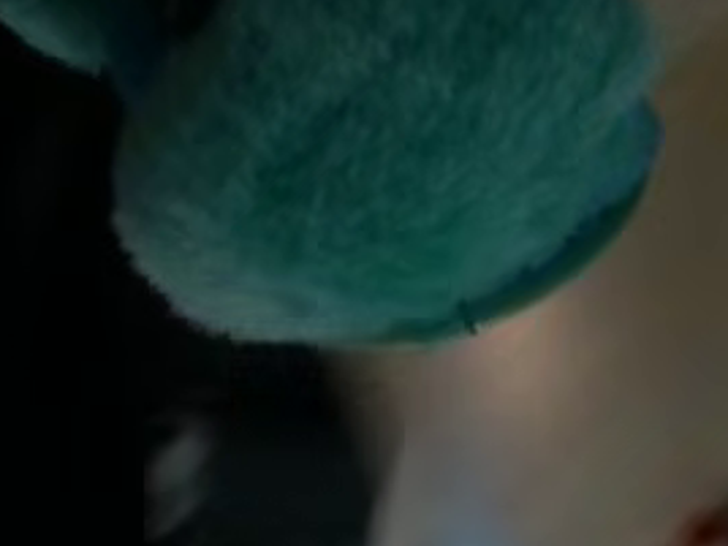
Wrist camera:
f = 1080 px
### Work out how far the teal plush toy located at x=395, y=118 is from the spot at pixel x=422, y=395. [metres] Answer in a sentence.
Measured point to point, the teal plush toy located at x=395, y=118 and the spot at pixel x=422, y=395 are 0.334 m apart.

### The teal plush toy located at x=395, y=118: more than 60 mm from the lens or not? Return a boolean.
true

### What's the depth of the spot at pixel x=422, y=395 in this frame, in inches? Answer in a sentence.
The spot at pixel x=422, y=395 has a depth from the camera of 15.9 in.

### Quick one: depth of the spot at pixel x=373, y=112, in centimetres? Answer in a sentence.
The spot at pixel x=373, y=112 is at a depth of 7.6 cm.

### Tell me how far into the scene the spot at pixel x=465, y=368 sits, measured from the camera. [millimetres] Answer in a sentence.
From the viewpoint of this photo, the spot at pixel x=465, y=368 is 386 mm away.

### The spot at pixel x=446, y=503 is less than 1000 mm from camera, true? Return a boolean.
true

